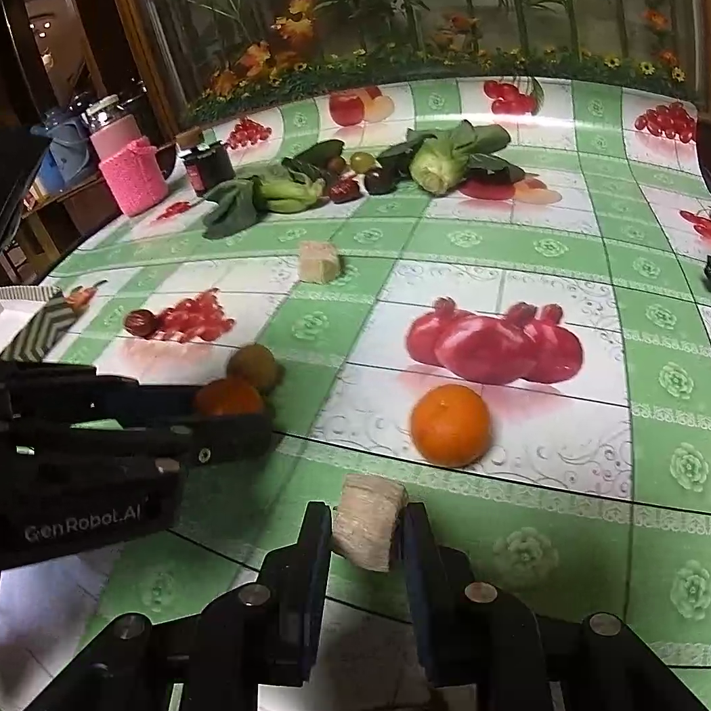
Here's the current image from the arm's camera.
I'd like to know the width of the beige chunk near (x=372, y=502).
1) 3.3 cm 2) 6.6 cm 3) 1.6 cm
3

Not the pixel distance, the real one: how far is the beige chunk near (x=372, y=502) from the bright orange near (x=451, y=416)?
1) 9.0 cm 2) 16.5 cm 3) 4.9 cm
3

how long is the thing, the beige chunk near (x=372, y=502)
1) 5.0 cm 2) 2.5 cm
2

What's the minimum gripper opening that fits around the bright orange near (x=451, y=416)?
1) 2.9 cm 2) 1.6 cm
1

Would you say the beige chunk near (x=372, y=502) or the bright orange near (x=451, y=416) is farther from the camera?
1) the bright orange 2) the beige chunk
1

